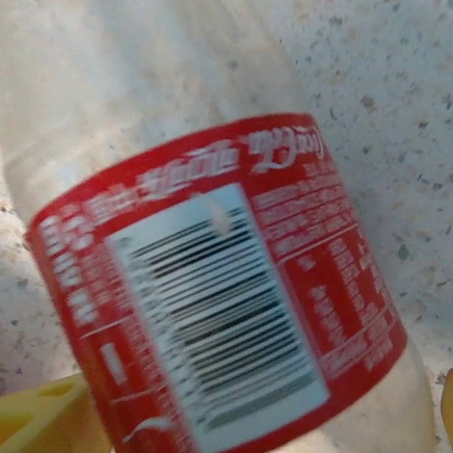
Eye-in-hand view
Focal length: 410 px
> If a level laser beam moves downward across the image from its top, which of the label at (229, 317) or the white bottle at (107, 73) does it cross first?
The white bottle
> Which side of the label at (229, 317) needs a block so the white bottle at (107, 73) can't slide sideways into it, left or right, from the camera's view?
Left
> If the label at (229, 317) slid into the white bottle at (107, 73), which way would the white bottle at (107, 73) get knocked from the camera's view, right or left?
Left
